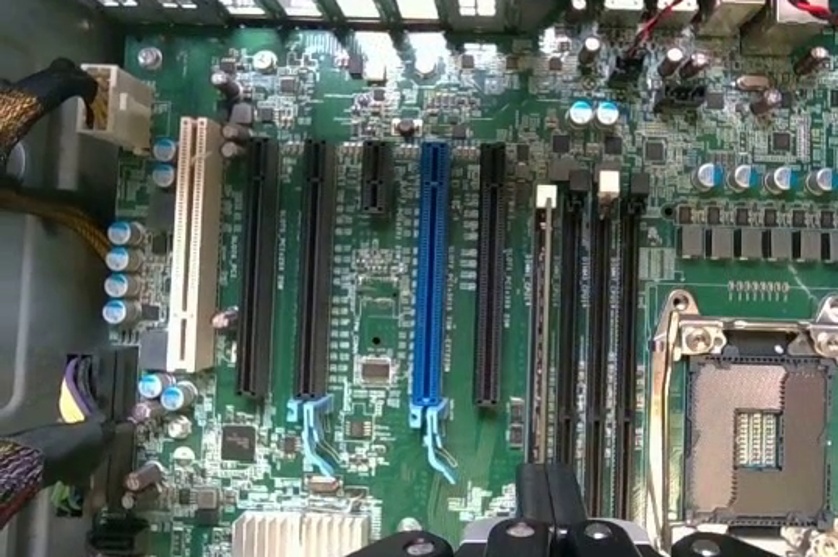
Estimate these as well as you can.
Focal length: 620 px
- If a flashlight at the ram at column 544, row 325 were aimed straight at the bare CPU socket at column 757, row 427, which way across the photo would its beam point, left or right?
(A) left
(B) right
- B
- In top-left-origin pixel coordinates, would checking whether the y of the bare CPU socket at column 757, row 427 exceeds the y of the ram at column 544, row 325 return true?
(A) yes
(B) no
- A
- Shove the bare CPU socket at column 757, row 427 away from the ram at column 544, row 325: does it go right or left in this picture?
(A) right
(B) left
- A
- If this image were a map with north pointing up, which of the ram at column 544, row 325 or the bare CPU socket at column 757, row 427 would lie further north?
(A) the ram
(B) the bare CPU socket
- A
